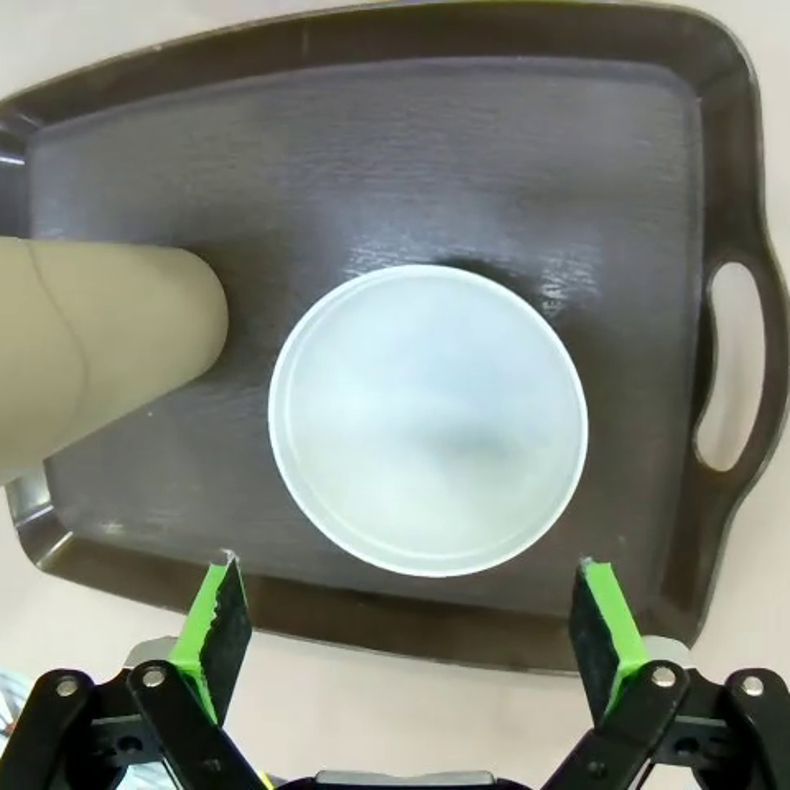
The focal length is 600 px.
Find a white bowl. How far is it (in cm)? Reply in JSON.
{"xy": [427, 420], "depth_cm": 25.6}
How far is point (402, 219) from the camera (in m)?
0.238
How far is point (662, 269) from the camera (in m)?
0.220
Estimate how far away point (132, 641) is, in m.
0.355
